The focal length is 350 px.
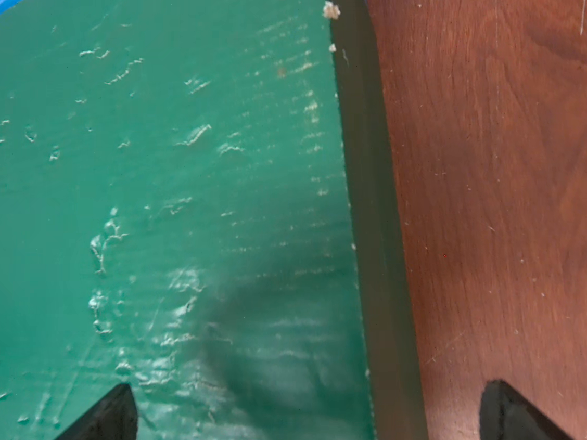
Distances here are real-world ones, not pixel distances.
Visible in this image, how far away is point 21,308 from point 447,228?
7.91 inches

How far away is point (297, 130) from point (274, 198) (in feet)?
0.066

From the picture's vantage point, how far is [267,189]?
10.6cm

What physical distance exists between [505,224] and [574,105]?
65 millimetres

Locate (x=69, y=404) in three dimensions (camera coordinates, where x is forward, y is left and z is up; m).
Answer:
(0.135, 0.081, -0.062)

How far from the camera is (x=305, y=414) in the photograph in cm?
9.7

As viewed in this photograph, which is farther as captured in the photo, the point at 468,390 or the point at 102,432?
the point at 468,390

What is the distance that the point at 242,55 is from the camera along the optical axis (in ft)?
0.368

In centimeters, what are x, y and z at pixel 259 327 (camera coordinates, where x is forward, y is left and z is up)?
(10.5, 1.0, -2.9)

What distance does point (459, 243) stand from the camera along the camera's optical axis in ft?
0.611

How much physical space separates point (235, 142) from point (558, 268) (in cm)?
16.5

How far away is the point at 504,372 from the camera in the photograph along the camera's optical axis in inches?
6.84

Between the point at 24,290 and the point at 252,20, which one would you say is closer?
the point at 252,20

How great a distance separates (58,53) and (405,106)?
0.569 feet

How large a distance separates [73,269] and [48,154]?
47 mm

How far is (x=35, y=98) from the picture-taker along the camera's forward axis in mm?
156

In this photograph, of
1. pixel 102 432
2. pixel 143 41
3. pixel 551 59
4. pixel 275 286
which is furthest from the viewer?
pixel 551 59

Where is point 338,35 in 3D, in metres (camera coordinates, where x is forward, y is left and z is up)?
(0.106, -0.014, 0.053)

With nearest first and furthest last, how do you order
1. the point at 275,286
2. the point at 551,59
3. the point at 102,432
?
the point at 102,432
the point at 275,286
the point at 551,59

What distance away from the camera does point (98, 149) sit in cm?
13.7

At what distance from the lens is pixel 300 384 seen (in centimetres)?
9.9

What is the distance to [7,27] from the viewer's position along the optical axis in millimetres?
170

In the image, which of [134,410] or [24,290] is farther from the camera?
[24,290]
